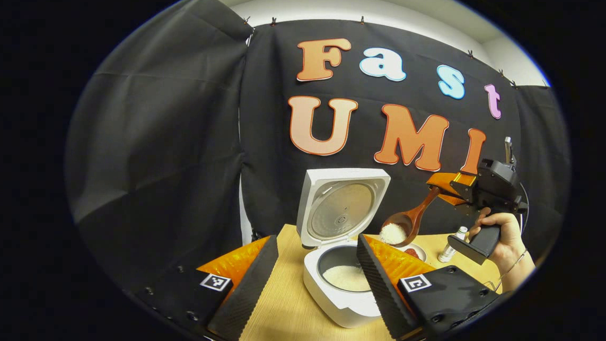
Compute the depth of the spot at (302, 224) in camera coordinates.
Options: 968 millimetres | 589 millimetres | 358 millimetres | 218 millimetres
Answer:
358 millimetres
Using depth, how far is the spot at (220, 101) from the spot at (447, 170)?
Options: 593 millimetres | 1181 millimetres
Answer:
1181 millimetres
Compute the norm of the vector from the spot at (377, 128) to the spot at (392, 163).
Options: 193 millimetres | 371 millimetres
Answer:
193 millimetres
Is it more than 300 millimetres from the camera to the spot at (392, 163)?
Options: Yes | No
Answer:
Yes
